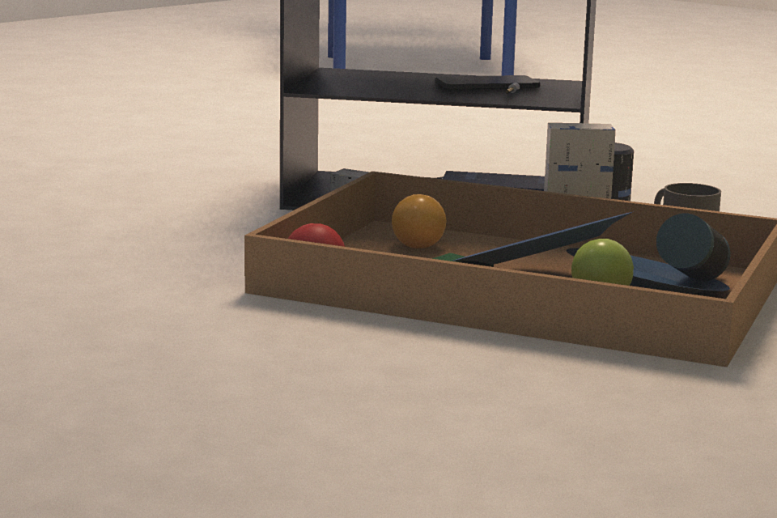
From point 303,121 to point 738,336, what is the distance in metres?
0.910

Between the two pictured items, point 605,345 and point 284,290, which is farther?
point 284,290

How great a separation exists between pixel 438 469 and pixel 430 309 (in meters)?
0.426

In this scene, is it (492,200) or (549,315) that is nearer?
(549,315)

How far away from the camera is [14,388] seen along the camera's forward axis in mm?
1562

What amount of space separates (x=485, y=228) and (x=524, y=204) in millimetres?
70

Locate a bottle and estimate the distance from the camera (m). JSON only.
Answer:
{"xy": [693, 247], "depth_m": 1.843}

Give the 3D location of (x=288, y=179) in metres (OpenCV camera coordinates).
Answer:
(-0.153, -0.122, 2.314)

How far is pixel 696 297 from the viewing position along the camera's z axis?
1666 millimetres

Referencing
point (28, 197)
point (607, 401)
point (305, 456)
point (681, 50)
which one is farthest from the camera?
point (681, 50)

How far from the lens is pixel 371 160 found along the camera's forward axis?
2634 mm

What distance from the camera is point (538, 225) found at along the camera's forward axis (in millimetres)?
2134

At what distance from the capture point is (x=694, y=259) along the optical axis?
184.0cm

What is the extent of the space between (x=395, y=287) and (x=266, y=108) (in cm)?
134.8

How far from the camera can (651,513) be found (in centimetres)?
131.3

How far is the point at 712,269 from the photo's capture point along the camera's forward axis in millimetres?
1898

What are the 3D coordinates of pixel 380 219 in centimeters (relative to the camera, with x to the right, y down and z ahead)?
(-1.3, -5.8, 222.8)

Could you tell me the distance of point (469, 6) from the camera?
4.849 metres
